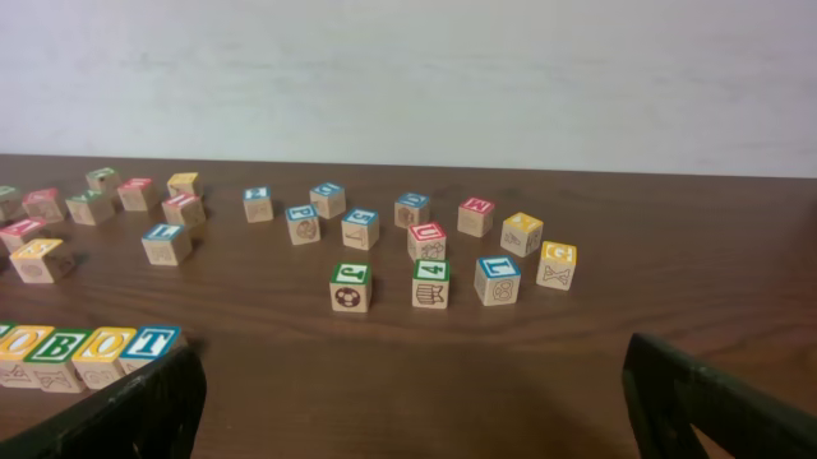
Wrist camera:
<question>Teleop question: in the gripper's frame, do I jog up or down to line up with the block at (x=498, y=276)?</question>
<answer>down</answer>
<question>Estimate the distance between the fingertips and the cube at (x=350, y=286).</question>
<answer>24.9 cm</answer>
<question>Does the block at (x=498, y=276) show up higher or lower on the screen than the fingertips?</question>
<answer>higher</answer>
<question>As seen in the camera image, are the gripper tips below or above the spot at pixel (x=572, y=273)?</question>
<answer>below</answer>
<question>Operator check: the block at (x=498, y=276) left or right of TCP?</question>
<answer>right</answer>
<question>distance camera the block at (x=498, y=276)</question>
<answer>34.7 cm</answer>
